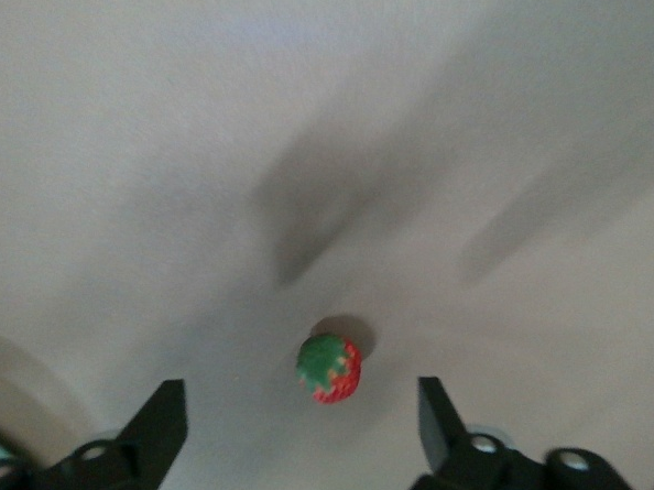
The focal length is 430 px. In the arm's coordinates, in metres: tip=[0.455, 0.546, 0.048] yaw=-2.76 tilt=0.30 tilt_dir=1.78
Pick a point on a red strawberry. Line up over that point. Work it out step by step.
Red strawberry: at (329, 360)
Spot straight below the gripper: (312, 317)
Gap right in the image ~ 0.009 m
Gap up in the image ~ -0.013 m
Image right, in the arm's axes = (cos(yaw), sin(yaw)) = (cos(-2.76), sin(-2.76)) = (-0.928, -0.372)
Image up, in the arm's axes = (-sin(yaw), cos(yaw)) = (0.372, -0.928)
Move = gap right * image right + gap up * image up = 0.009 * (-0.928, -0.372) + (-0.013) * (0.372, -0.928) = (-0.013, 0.009) m
Goal = tip + move = (0.455, 0.546) + (-0.013, 0.009) = (0.442, 0.555) m
Length of the move = sqrt((-0.013)**2 + 0.009**2) = 0.016 m
Lined up before the move (within 0.02 m)? 0.016 < 0.02, so yes
